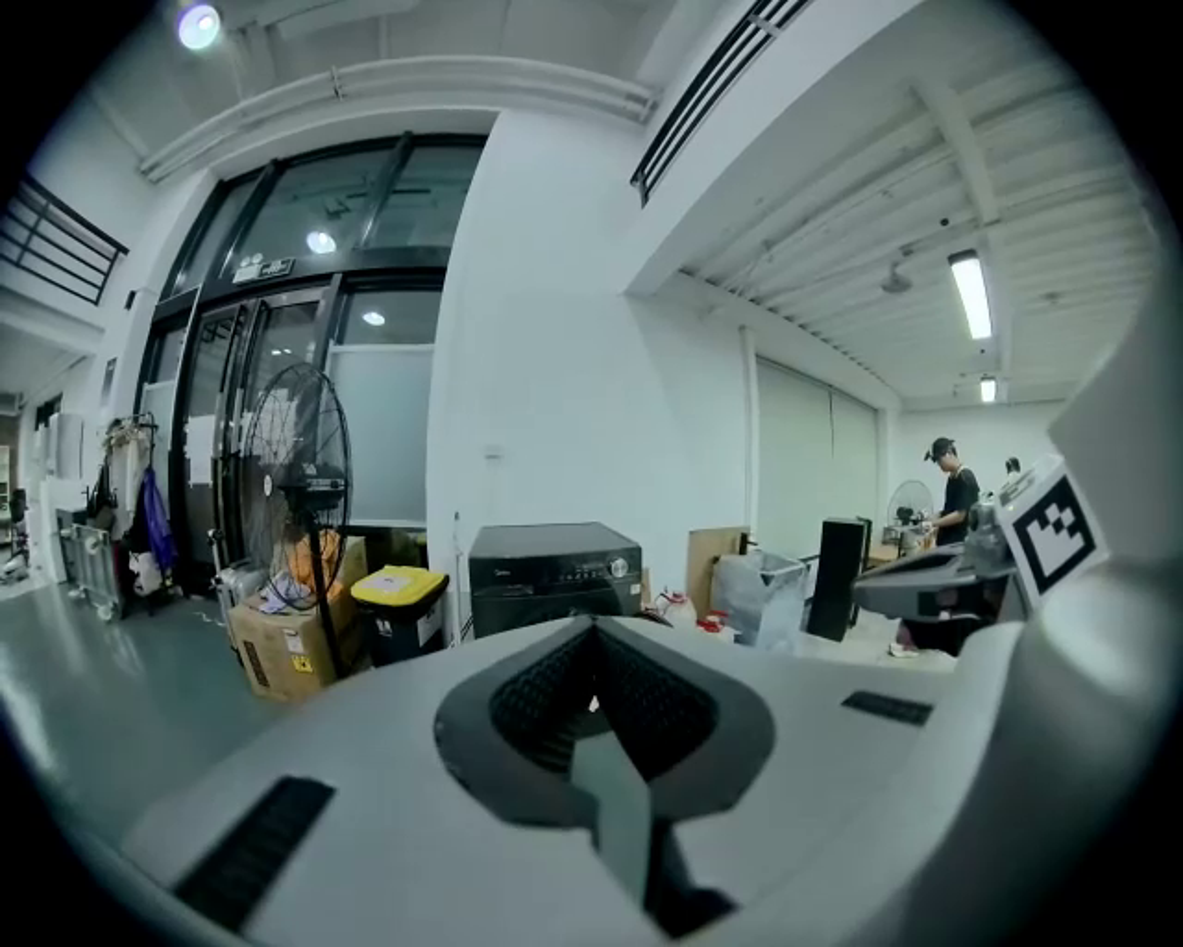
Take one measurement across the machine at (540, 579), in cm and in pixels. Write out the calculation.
Real span ≈ 58.6 cm
Opposite edges: (468, 582), (642, 576)
Apparent span = sqrt((642 - 468)^2 + (582 - 576)^2) = 174 px
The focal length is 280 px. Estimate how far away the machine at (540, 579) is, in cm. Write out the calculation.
Distance = focal length * real span / apparent span = 280 * 58.6 / 174 = 94.3 cm
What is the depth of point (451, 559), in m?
1.463
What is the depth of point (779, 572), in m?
1.506
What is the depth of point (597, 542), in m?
1.033
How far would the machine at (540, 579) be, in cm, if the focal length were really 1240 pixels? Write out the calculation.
Distance = focal length * real span / apparent span = 1240 * 58.6 / 174 = 417.6 cm
